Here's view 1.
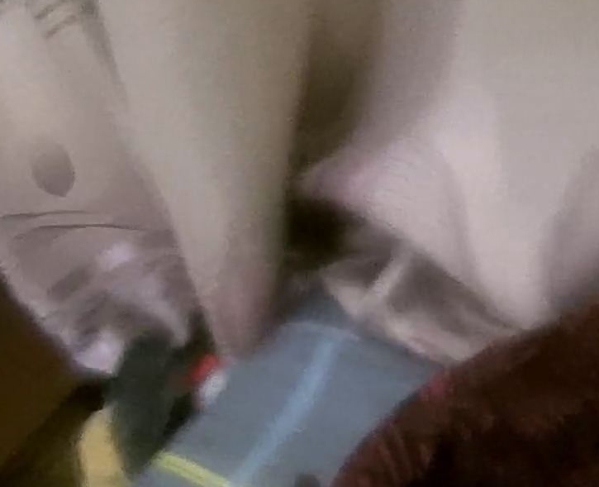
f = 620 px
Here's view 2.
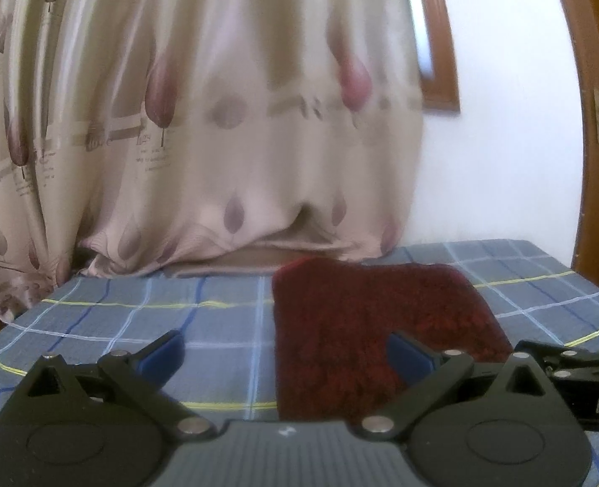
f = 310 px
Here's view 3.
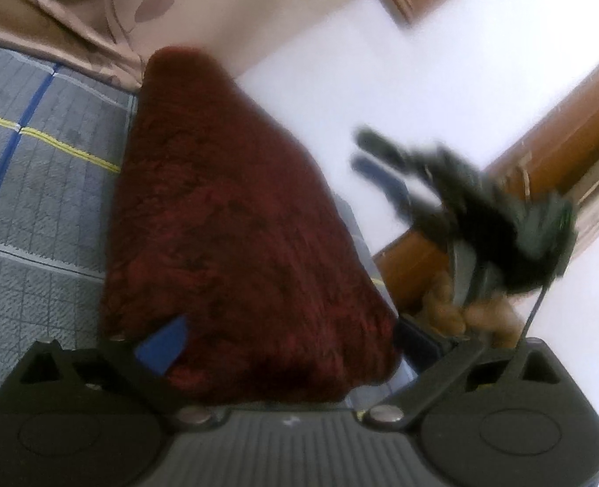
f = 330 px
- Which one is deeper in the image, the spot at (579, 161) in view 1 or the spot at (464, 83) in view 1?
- the spot at (464, 83) in view 1
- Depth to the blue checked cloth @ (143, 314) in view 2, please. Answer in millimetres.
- 432 millimetres
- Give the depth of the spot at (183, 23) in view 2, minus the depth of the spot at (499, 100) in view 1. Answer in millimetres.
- 231 millimetres
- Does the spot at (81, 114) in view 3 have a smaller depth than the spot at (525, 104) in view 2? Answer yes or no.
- yes
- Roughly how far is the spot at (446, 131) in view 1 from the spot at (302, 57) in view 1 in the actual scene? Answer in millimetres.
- 89 millimetres
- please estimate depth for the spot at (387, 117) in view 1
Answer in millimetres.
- 301 millimetres
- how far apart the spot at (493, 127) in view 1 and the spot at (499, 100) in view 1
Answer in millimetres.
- 12 millimetres
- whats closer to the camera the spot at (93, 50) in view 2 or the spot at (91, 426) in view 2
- the spot at (91, 426) in view 2
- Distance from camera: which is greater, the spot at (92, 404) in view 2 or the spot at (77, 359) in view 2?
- the spot at (77, 359) in view 2
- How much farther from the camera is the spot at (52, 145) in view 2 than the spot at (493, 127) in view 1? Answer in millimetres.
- 238 millimetres
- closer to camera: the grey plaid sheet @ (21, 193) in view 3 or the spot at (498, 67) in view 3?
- the grey plaid sheet @ (21, 193) in view 3
